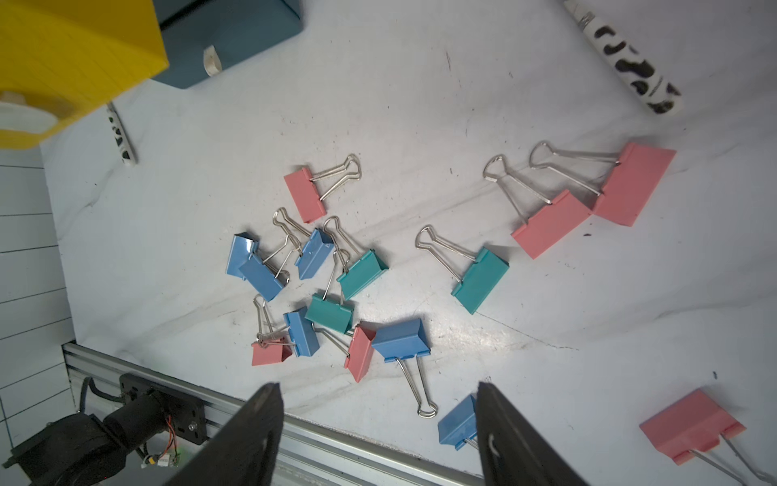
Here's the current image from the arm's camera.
**Which would be the incorrect pick if the instruction was 'take the one on the right in this view', the teal binder clip @ (484,274) or the cow-pattern handle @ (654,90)?**
The teal binder clip

**To slide the cow-pattern handle until it touches the teal binder clip @ (484,274), which way, left or right, must the cow-pattern handle be pushed as seen in the image?**
Left

**Measuring distance in pixels from the image's bottom edge, which of the blue clip @ (457,427) or the cow-pattern handle is closer?**
The blue clip

